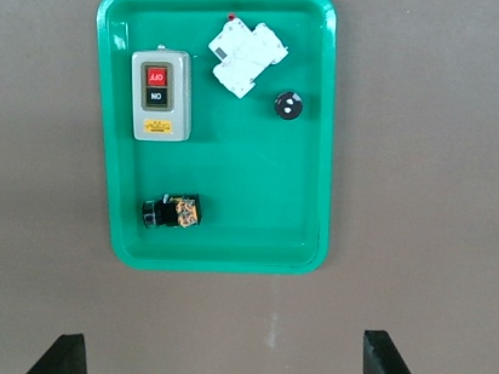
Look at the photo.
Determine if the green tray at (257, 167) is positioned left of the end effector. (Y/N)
N.
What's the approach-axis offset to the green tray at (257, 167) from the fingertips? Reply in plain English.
Counting only the direction the gripper points, the green tray at (257, 167) is ahead of the jaw tips by 41.0 cm.
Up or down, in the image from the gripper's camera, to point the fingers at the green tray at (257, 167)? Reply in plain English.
To face the green tray at (257, 167) head-on, the arm should shift in its camera frame up.
